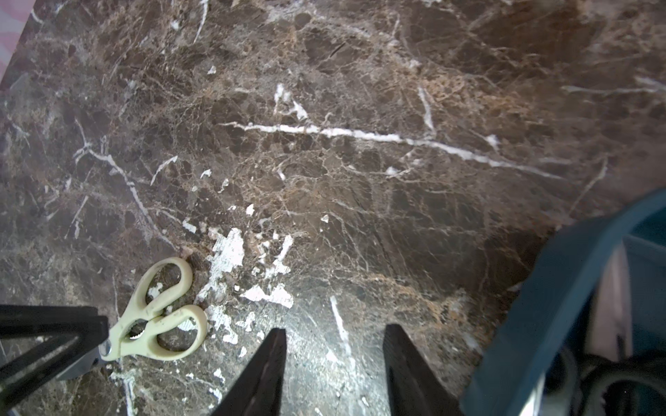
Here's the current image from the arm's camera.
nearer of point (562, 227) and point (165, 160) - point (562, 227)
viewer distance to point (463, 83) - 176 mm
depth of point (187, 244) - 226 mm
